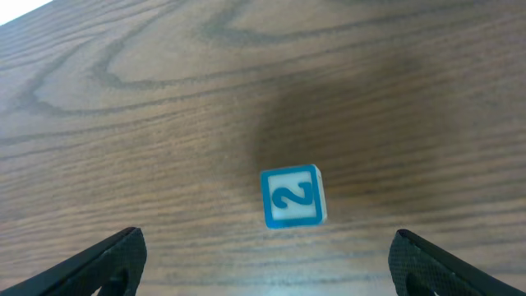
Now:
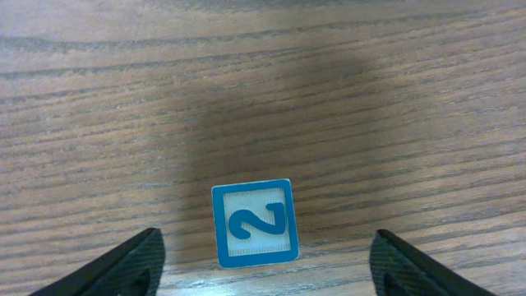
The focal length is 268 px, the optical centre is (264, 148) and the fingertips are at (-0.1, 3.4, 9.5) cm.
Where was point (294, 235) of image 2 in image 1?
[319, 206]
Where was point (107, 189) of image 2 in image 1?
[191, 181]
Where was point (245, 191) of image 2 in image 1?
[283, 174]
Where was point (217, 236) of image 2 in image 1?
[264, 206]
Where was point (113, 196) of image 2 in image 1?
[196, 186]
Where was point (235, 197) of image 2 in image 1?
[276, 178]
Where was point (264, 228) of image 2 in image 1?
[297, 200]
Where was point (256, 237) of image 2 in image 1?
[292, 206]
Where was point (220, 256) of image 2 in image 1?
[267, 220]
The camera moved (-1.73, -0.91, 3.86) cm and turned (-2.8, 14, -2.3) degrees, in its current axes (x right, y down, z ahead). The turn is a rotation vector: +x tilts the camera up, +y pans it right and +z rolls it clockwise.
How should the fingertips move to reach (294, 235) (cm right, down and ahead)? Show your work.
Match in image 1: (319, 206)
Lens distortion: small
With the camera's turn undone = (319, 206) rotated by (2.8, -14, 2.3) degrees = (251, 192)
Shift in x = 251 - 294 = -43 px
Pixels from centre = 251 - 264 = -13 px
Depth = (focal length · move right - pixels from centre · move ahead) / shift = (268 · (-1.73) - (-13) · 3.86) / (-43) = (-463.64 - (-50.18)) / (-43) = -413.46 / (-43) = 9.6 cm
Right of the camera = (x - centre x) · depth / focal length = (294 - 264) · 9.6 / 268 = 1.1 cm
Down from the camera = (y - centre y) · depth / focal length = (235 - 148) · 9.6 / 268 = 3.1 cm
From the fingertips = (right, down, depth) - fingertips = (1.1, 3.1, 9.6) - (-0.1, 3.4, 9.5) = (1.2, -0.3, 0.1) cm
Between the fingers? yes
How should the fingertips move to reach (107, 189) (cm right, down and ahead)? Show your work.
Match in image 1: (191, 181)
Lens distortion: small
With the camera's turn undone = (191, 181) rotated by (2.8, -14, 2.3) degrees = (113, 166)
Shift in y = 166 - 189 = -23 px
Pixels from centre = 166 - 148 = 18 px
Depth = (focal length · move down - pixels from centre · move ahead) / shift = (268 · (-0.91) - 18 · 3.86) / (-23) = (-243.88 - 69.48) / (-23) = -313.36 / (-23) = 13.6 cm
Right of the camera = (x - centre x) · depth / focal length = (107 - 264) · 13.6 / 268 = -8.0 cm
Down from the camera = (y - centre y) · depth / focal length = (189 - 148) · 13.6 / 268 = 2.1 cm
From the fingertips = (right, down, depth) - fingertips = (-8.0, 2.1, 13.6) - (-0.1, 3.4, 9.5) = (-7.9, -1.3, 4.1) cm
Between the fingers? no
